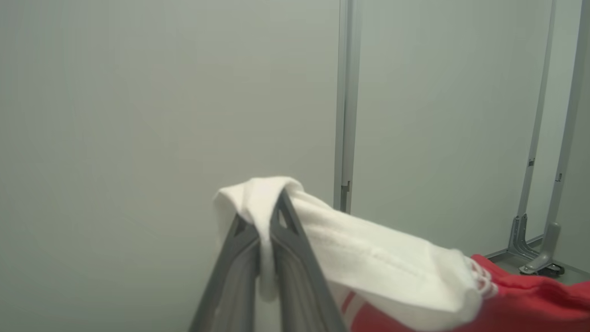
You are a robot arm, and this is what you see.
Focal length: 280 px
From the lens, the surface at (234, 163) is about 27.1 in away.
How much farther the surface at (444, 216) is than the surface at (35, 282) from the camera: 23.0 in.
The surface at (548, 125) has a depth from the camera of 49.3 in.
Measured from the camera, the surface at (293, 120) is 29.3 in away.
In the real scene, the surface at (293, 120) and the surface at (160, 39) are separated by 14.1 in, point to point.
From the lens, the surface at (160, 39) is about 22.2 in away.
